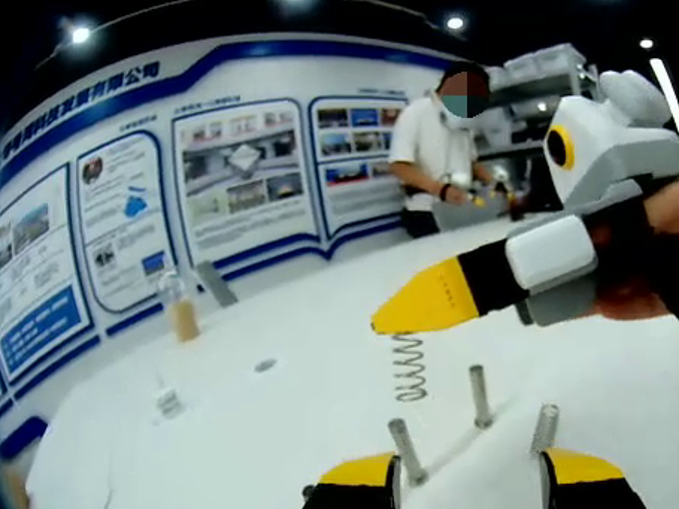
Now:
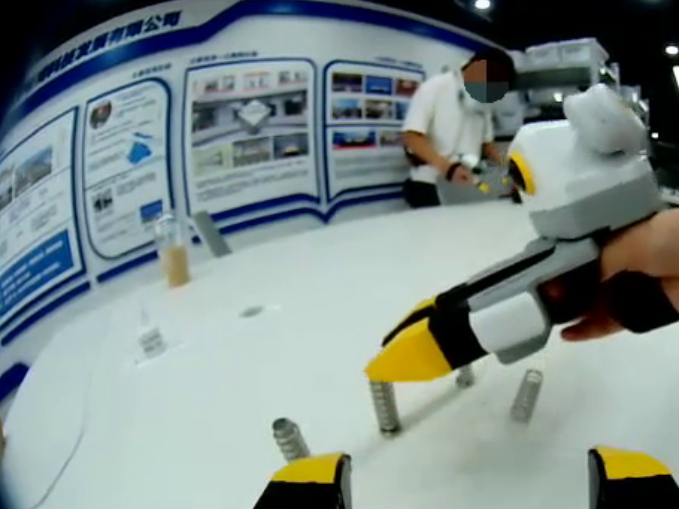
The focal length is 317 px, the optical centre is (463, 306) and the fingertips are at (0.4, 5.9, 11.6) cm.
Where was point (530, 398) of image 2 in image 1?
[548, 432]
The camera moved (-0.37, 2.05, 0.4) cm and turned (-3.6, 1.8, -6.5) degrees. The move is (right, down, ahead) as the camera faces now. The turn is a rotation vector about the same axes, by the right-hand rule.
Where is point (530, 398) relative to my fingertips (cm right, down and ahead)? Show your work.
In image 1: (548, 432)
Lens distortion: too large to triangulate
Estimated depth ≈ 23.0 cm
Right of the camera ≈ 5.1 cm
Down from the camera ≈ 7.0 cm
Offset = (right, down, depth) − fingertips = (5.1, 7.0, 23.0) − (0.4, 5.9, 11.6) = (4.7, 1.1, 11.4) cm
Is that point where the fingertips would close? no
